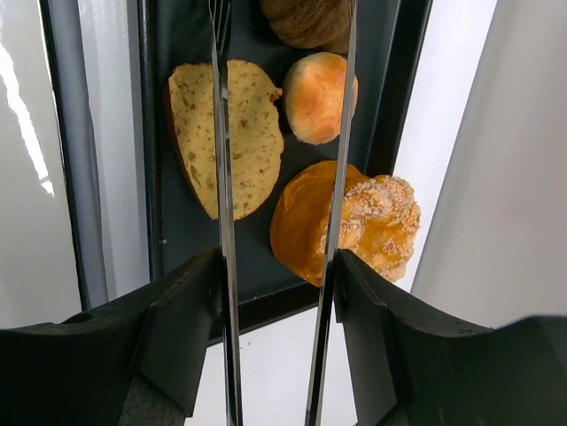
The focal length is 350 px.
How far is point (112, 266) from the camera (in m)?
0.244
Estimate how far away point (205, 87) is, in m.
0.211
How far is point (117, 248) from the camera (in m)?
0.242
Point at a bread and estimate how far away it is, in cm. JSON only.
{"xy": [257, 139], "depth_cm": 24.5}
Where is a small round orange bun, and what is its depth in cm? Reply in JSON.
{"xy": [314, 83], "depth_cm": 24.4}
